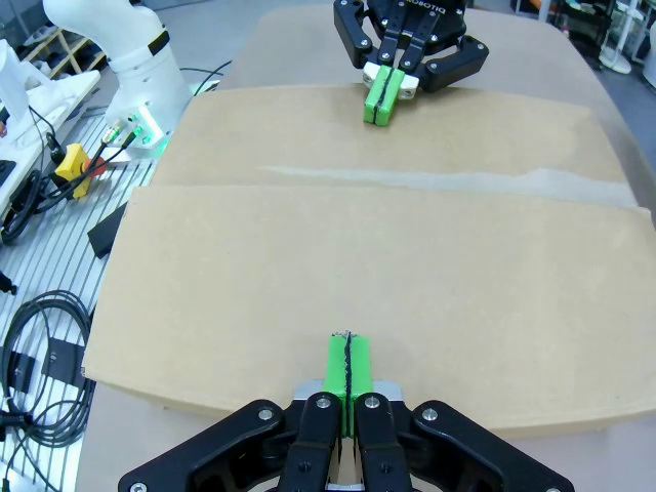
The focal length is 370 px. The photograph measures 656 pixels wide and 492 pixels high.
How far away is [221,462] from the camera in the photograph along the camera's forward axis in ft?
0.265

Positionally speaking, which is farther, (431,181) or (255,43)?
(255,43)

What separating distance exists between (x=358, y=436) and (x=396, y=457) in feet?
0.049

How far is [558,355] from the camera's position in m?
0.142

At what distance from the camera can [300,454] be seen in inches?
3.03

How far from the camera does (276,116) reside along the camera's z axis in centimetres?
26.3

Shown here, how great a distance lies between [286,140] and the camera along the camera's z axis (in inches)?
9.73

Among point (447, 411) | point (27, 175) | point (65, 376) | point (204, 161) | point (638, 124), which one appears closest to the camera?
point (447, 411)

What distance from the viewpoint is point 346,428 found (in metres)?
0.103

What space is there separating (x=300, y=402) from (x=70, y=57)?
3175mm

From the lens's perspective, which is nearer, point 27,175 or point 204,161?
point 204,161

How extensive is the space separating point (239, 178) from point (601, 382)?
0.236m

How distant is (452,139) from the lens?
234mm

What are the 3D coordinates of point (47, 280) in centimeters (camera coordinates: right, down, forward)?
(-48.2, 4.5, 50.8)

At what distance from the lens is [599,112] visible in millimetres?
396

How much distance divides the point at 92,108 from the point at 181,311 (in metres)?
0.894

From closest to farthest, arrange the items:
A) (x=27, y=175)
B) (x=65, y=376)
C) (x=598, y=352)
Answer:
(x=598, y=352) < (x=65, y=376) < (x=27, y=175)

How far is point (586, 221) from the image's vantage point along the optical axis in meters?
0.173

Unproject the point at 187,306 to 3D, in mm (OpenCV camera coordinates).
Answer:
(-69, 26, 172)

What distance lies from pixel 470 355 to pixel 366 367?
2.19 inches

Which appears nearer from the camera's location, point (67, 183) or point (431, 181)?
point (431, 181)

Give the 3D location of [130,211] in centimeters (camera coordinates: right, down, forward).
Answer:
(-12.5, -2.7, 21.1)

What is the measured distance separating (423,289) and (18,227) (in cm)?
72.9
